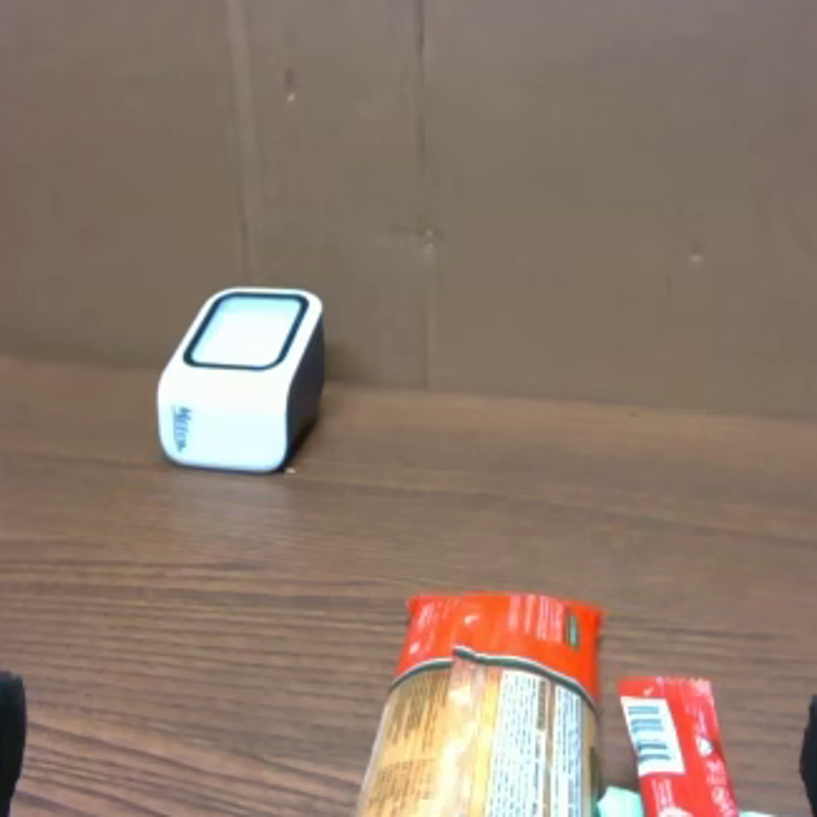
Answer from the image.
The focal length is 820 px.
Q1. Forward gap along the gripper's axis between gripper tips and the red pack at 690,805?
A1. 0.107 m

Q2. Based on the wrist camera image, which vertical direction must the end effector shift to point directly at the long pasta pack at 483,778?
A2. Down

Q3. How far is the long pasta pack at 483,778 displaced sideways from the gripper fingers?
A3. Right by 0.021 m

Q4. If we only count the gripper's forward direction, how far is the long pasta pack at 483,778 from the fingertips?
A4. 0.122 m

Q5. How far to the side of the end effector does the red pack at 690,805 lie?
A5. Right by 0.083 m

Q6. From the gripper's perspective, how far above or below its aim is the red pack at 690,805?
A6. Down by 0.140 m

